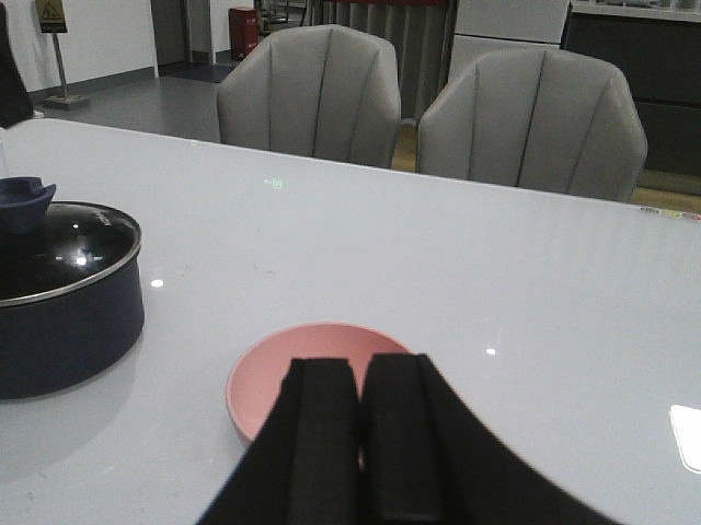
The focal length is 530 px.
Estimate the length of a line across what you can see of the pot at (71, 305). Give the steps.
True size ≈ 15.7 cm
Edge pixels: (71, 202), (71, 385)
Apparent size = 385 - 202 = 183 px
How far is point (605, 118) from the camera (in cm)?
110.3
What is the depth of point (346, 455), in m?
0.086
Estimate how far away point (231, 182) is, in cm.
84.6
